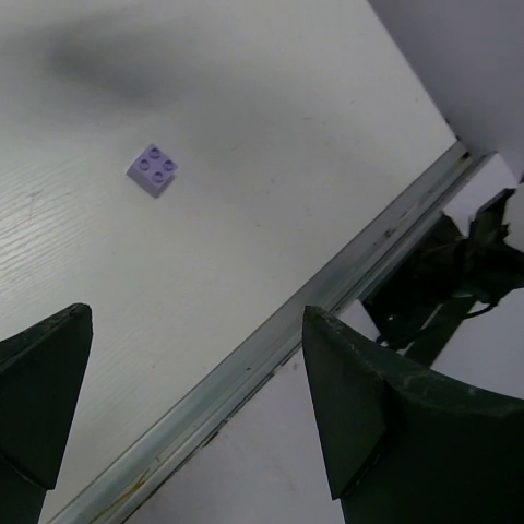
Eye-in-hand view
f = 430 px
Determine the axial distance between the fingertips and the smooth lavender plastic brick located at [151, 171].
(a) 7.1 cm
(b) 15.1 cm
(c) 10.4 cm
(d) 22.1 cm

d

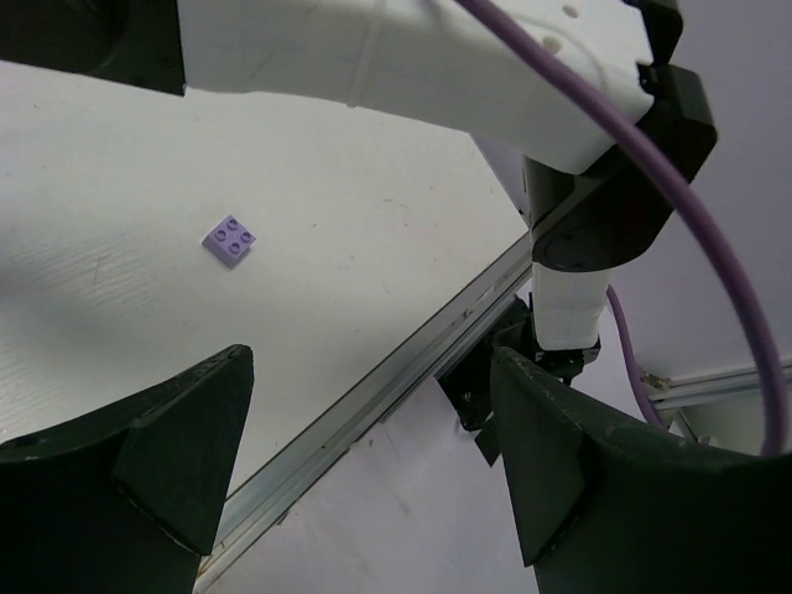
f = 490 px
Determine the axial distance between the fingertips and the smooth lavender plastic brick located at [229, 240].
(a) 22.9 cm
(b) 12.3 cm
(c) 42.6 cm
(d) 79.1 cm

a

